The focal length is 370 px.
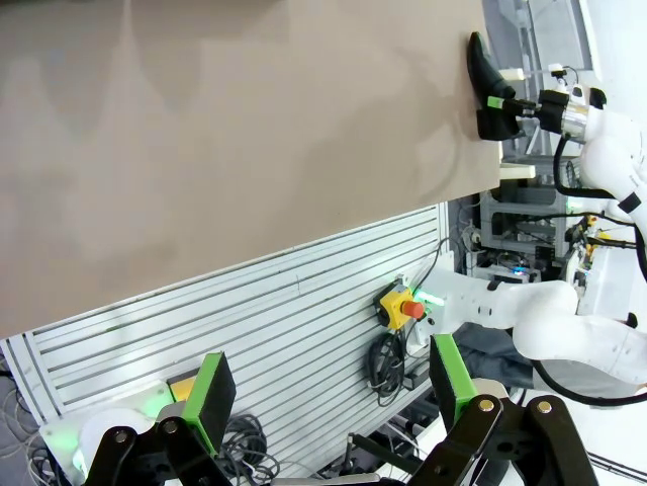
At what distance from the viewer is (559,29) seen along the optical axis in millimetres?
2659

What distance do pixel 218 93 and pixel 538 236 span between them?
2.598 m

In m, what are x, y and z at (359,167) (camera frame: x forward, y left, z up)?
(0.567, -0.054, 0.128)

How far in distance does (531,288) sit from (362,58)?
622 mm

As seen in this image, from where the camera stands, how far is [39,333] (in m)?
0.404

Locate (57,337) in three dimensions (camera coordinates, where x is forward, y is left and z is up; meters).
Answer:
(0.423, 0.390, -0.129)

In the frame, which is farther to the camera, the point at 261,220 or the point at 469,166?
the point at 469,166

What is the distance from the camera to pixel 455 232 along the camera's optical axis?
7.965ft

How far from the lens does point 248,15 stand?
40.1 cm

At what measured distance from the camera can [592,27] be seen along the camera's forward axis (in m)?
2.412

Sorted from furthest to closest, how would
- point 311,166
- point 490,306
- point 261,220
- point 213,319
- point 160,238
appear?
point 490,306
point 213,319
point 311,166
point 261,220
point 160,238

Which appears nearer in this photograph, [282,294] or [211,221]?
[211,221]

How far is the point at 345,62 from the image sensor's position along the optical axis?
1.692 ft

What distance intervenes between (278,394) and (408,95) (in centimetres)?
63.3

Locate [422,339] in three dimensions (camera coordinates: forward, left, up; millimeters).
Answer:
(937, -258, -241)

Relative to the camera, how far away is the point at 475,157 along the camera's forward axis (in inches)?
32.04

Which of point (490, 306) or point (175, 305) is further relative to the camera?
point (490, 306)

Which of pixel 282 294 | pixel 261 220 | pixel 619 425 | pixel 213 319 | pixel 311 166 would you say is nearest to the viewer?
pixel 261 220

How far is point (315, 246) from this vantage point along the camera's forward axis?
2.332 feet

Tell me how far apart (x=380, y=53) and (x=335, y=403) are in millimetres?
749

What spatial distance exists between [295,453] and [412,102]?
790 millimetres

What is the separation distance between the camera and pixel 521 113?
667 millimetres

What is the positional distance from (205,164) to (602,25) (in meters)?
4.021
